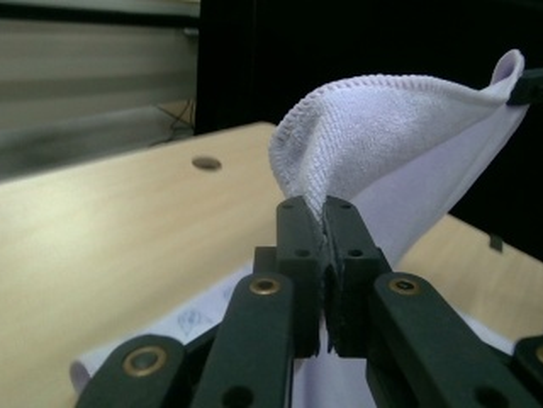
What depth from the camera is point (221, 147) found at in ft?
2.231

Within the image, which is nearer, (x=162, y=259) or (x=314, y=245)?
(x=314, y=245)

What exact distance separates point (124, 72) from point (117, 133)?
521 millimetres

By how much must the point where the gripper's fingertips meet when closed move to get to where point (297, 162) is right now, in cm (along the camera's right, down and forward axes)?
(-0.3, -2.2, 2.4)

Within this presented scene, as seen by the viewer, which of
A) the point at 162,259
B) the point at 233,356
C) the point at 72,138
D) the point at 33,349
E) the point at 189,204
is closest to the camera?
the point at 233,356

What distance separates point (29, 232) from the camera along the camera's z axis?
0.406 m

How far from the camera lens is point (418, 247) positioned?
54.0 centimetres

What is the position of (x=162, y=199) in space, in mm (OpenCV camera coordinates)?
(-150, -6, 505)

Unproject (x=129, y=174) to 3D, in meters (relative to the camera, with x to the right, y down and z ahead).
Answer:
(-0.208, -0.044, 0.542)

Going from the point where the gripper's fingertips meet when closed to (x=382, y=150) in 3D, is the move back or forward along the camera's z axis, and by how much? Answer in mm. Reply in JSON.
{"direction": "forward", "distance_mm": 37}

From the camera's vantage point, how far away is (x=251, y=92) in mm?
1602

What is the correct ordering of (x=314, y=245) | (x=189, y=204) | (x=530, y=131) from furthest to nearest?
(x=530, y=131), (x=189, y=204), (x=314, y=245)

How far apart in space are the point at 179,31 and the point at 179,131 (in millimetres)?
674

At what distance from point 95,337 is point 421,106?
1.025ft

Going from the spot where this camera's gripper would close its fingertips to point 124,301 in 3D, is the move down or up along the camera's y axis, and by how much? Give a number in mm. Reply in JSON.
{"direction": "down", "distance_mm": 88}

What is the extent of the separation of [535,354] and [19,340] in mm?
363

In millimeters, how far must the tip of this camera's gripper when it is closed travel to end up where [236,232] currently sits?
373

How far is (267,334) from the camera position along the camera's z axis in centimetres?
5.8

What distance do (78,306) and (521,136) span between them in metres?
1.250

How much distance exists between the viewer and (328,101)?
0.141 metres

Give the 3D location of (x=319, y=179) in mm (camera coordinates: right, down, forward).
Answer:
(16, -8, 121)

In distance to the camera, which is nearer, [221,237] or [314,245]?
[314,245]

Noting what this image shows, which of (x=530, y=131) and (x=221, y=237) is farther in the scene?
(x=530, y=131)

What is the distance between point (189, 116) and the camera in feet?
7.608

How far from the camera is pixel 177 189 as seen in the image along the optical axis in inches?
21.02

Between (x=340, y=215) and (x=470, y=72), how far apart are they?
1253 millimetres

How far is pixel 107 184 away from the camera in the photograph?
50.9 cm
